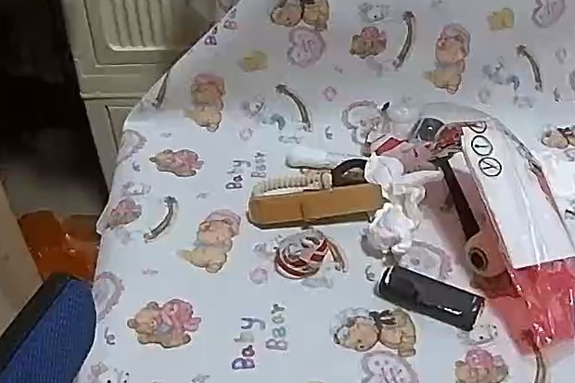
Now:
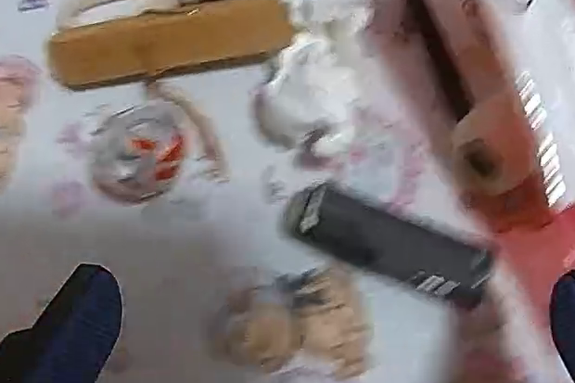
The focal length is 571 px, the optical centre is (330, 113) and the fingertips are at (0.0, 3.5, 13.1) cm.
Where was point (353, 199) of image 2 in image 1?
[408, 270]
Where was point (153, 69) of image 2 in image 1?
[307, 218]
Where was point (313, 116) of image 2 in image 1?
[390, 234]
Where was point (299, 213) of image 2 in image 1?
[381, 280]
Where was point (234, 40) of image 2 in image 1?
[351, 204]
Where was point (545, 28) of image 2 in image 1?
[509, 187]
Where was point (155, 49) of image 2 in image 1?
[309, 207]
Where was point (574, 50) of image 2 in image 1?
[527, 198]
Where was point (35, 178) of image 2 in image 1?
[240, 265]
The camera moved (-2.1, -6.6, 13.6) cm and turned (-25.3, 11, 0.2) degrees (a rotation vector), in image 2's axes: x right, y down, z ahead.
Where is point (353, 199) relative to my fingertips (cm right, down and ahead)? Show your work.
Same point in image 1: (408, 270)
Lens distortion: small
Without the rotation = (408, 270) rotated by (25.3, -11, -0.2) degrees = (296, 12)
Shift in y = 12 − 199 = -187 px
Pixels from centre = 12 − 113 = -101 px
Depth = (focal length × move down − pixels from centre × move ahead) / shift = (571 × (-6.6) − (-101) × 13.6) / (-187) = (-3768.6 − (-1373.6)) / (-187) = -2395 / (-187) = 12.8 cm
Right of the camera = (x − centre x) × depth / focal length = (353 − 330) × 12.8 / 571 = 0.5 cm
Down from the camera = (y − centre y) × depth / focal length = (199 − 113) × 12.8 / 571 = 1.9 cm
From the fingertips = (right, down, depth) − fingertips = (0.5, 1.9, 12.8) − (0.0, 3.5, 13.1) = (0.5, -1.6, -0.3) cm
Between the fingers? maybe
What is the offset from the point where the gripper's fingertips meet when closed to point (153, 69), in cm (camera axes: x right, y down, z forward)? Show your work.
Same point in image 1: (307, 218)
Lens distortion: small
Without the rotation = (307, 218) rotated by (25.3, -11, -0.2) degrees = (192, -40)
Shift in y = -40 − 69 = -109 px
Pixels from centre = -40 − 113 = -153 px
Depth = (focal length × move down − pixels from centre × move ahead) / shift = (571 × (-6.6) − (-153) × 13.6) / (-109) = (-3768.6 − (-2080.8)) / (-109) = -1687.8 / (-109) = 15.5 cm
Right of the camera ≈ -5.0 cm
Down from the camera ≈ -1.2 cm
From the fingertips = (right, down, depth) − fingertips = (-5.0, -1.2, 15.5) − (0.0, 3.5, 13.1) = (-5.0, -4.7, 2.4) cm
Between the fingers? no
